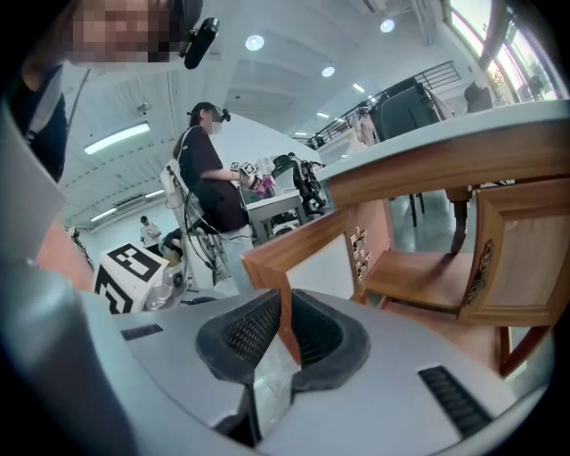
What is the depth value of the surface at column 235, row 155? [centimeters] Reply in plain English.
The surface at column 235, row 155 appears at a camera distance of 306.7 centimetres.
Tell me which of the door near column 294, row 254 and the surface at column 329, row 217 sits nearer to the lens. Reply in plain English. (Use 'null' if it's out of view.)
Looking at the door near column 294, row 254 and the surface at column 329, row 217, the camera sits closer to the door near column 294, row 254.
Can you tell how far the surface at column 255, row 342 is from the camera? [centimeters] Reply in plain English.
In this image, the depth of the surface at column 255, row 342 is roughly 7.2 centimetres.
